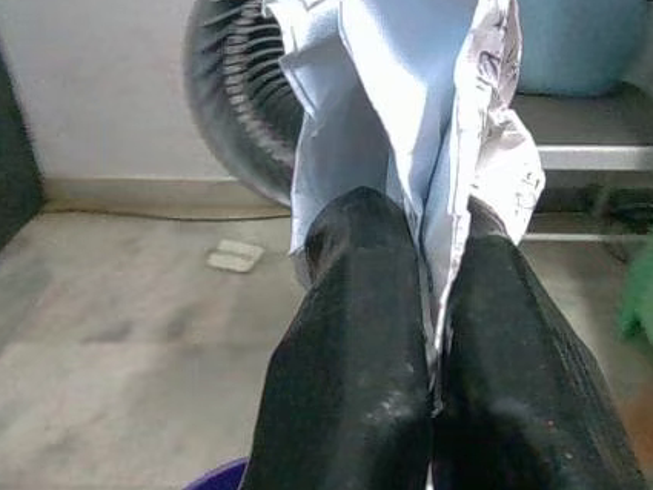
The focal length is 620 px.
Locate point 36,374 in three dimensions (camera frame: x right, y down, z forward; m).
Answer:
(-0.488, 0.215, 1.108)

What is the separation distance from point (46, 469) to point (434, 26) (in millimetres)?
1050

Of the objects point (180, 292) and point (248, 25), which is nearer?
point (248, 25)

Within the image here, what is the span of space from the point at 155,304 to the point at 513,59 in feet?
3.937

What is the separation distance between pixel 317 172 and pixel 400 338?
0.185ft

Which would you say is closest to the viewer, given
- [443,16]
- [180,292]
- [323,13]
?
[443,16]

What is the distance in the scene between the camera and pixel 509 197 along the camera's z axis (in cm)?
11.3

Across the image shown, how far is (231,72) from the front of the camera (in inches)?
19.72

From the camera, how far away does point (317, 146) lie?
0.364 feet

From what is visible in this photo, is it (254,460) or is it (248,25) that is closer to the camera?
(254,460)

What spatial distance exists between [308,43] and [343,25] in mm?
22

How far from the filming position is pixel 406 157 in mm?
81

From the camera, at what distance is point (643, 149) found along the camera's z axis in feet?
3.069

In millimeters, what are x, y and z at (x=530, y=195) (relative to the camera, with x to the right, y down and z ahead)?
(39, -9, 118)

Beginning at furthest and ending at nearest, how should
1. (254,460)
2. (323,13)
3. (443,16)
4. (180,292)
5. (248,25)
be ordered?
1. (180,292)
2. (248,25)
3. (323,13)
4. (443,16)
5. (254,460)

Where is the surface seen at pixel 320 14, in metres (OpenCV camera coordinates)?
(-0.001, -0.040, 0.106)

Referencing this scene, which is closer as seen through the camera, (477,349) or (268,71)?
(477,349)

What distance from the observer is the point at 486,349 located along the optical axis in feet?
0.201

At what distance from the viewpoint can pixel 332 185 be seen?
10.9cm

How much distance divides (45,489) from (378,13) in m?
1.033

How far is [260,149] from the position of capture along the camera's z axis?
53.1 centimetres

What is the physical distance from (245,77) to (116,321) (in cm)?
81.1

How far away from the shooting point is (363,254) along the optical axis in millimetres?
69
